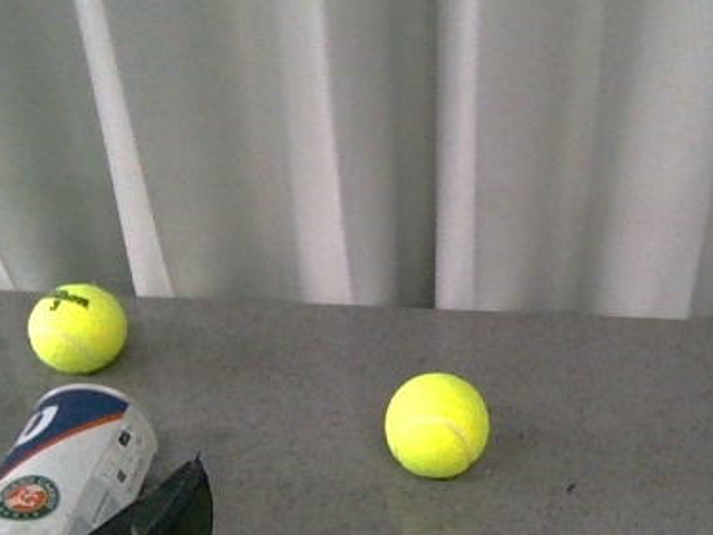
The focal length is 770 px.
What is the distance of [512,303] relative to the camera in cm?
70.4

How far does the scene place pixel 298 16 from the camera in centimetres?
60.4

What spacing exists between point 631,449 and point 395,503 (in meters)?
0.173

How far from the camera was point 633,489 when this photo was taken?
48.0cm

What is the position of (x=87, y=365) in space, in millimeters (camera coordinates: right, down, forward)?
(-209, 78, 623)

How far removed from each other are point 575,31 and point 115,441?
444 mm

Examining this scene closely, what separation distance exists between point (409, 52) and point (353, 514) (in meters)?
0.368

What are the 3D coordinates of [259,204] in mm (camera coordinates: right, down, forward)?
(-86, -57, 720)

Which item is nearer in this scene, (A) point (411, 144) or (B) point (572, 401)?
(B) point (572, 401)

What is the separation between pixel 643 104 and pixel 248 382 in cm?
38.9

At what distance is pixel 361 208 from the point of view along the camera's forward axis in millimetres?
674

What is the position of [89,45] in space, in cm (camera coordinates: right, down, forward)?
(-20.3, -17.0, 62.7)

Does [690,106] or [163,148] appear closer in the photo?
[690,106]

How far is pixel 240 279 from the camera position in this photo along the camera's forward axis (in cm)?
76.1

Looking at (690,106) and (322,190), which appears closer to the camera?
(690,106)

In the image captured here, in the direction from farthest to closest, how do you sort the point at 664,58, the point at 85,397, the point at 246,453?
the point at 664,58
the point at 246,453
the point at 85,397

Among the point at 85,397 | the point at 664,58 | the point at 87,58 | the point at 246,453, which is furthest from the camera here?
the point at 87,58

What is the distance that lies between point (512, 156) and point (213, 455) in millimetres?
333

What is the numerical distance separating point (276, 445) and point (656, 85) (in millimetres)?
404

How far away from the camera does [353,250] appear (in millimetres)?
693

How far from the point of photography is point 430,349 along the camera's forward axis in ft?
2.134

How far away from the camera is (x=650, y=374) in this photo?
0.599 m

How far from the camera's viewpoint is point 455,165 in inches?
25.29
